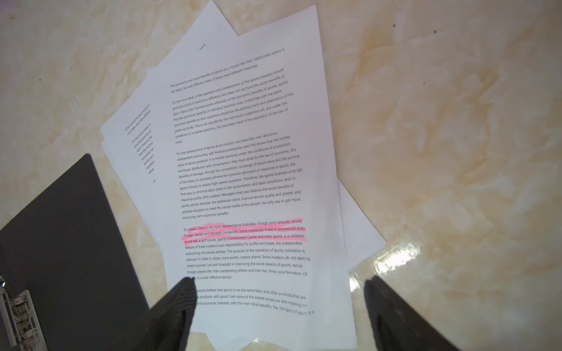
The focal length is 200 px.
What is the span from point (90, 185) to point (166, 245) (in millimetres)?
143

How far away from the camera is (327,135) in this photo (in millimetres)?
187

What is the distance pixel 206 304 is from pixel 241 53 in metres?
0.261

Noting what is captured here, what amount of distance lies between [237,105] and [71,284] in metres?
0.326

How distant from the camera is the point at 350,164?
0.182m

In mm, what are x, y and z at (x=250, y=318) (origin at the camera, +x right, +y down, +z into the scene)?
(-30, 139, 205)

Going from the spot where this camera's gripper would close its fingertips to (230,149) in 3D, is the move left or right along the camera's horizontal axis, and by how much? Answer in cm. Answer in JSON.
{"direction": "left", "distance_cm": 5.2}

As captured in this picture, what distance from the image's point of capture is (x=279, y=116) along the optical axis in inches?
7.85

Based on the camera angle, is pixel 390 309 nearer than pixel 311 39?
Yes

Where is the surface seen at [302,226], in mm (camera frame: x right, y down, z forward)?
(23, 46, 191)

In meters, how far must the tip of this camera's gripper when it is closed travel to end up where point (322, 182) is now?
0.112

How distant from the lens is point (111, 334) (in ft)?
0.824

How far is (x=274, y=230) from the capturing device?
19.9 centimetres

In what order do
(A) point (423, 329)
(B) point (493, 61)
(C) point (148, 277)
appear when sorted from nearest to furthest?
(A) point (423, 329)
(B) point (493, 61)
(C) point (148, 277)

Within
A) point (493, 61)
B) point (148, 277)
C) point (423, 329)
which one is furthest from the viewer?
point (148, 277)

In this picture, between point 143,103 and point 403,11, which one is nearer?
point 403,11

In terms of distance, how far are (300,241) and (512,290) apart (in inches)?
6.56

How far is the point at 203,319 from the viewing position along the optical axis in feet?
0.717

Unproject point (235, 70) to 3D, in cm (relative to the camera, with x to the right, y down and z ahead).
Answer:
(-4.7, -10.7, 21.3)

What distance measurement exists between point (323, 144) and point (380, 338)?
14.0 centimetres

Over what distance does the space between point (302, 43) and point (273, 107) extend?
0.214 feet

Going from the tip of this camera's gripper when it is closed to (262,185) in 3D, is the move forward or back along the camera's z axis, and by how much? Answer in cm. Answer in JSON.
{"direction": "forward", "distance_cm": 10.9}

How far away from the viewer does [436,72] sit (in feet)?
0.546

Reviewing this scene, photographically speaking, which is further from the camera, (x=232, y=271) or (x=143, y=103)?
(x=143, y=103)

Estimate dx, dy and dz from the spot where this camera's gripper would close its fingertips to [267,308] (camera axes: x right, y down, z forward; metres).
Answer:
(-0.011, 0.076, 0.105)

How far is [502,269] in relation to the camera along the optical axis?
153mm

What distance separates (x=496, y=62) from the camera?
0.512 ft
